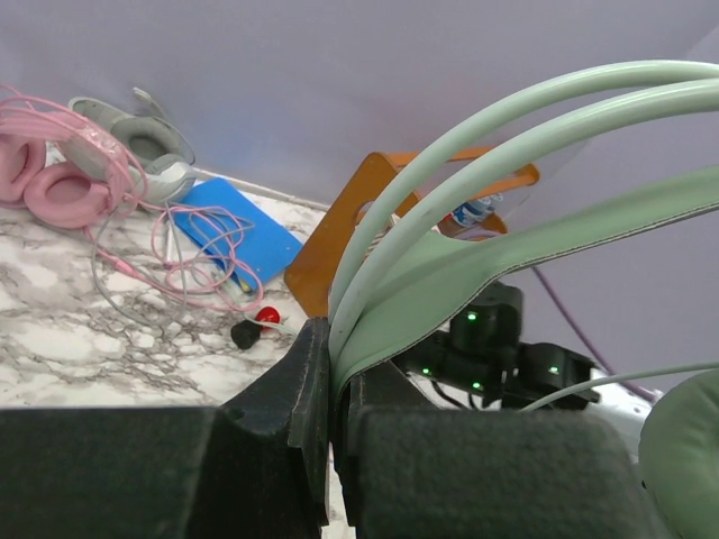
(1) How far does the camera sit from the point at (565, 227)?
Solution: 9.9 cm
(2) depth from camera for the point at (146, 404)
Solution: 54.4 cm
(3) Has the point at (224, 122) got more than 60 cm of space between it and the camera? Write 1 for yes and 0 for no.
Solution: 1
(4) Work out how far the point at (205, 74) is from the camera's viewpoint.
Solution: 69.4 cm
